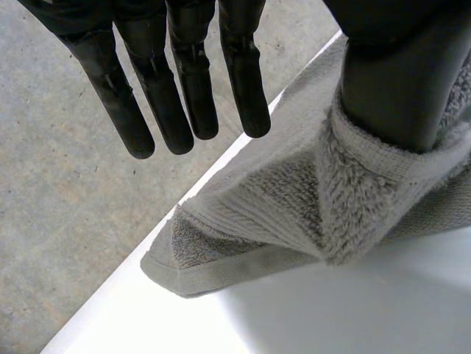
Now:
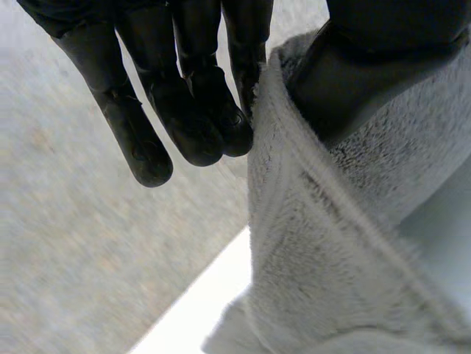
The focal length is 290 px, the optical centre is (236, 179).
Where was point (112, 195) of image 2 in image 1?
[66, 118]
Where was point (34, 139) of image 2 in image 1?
out of view
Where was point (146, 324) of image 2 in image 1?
[121, 254]
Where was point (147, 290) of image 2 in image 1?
[118, 221]
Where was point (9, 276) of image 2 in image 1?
out of view
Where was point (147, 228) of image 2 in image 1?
[111, 155]
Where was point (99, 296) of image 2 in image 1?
[65, 226]
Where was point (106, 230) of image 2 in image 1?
[64, 157]
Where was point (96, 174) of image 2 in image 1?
[45, 95]
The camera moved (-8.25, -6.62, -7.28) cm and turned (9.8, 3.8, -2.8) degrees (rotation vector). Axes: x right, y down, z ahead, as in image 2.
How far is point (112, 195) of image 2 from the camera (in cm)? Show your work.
Same point in image 1: (66, 118)
Lens distortion: small
Without the rotation = (66, 118) rotated by (-9.8, -3.8, 2.8) degrees = (46, 158)
Disparity in x = 46 - 112 = -66 px
Pixels from centre = 46 - 236 = -190 px
Depth = (focal length × move right - pixels from centre × move ahead) / disparity = (290 × (-8.25) - (-190) × (-7.28)) / (-66) = (-2392.5 - 1383.2) / (-66) = -3775.7 / (-66) = 57.2 cm
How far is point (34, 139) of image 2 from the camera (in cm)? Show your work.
Same point in image 1: out of view, so can't triangulate
Depth ≈ 52.2 cm
